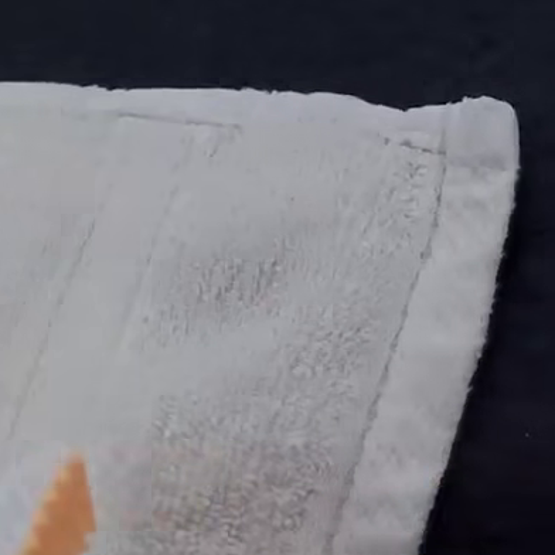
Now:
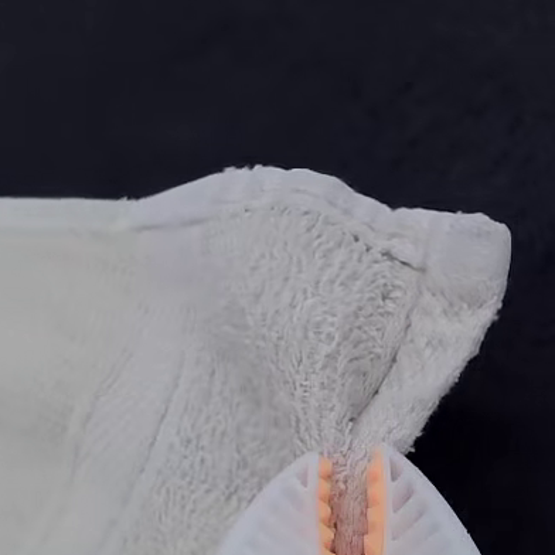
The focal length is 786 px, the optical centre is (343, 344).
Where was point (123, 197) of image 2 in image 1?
[97, 85]
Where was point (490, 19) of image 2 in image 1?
out of view
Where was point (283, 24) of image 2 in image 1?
out of view
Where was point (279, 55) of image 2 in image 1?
out of view
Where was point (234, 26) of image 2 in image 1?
out of view
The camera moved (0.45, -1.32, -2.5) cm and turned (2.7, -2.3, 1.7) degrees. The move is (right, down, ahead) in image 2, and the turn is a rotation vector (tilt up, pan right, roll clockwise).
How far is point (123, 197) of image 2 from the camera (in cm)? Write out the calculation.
In image 1: (97, 85)
Lens distortion: too large to triangulate
Depth by eye ~ 20.8 cm
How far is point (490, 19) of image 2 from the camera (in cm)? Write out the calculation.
In image 1: out of view, so can't triangulate
Depth by eye ~ 19.6 cm
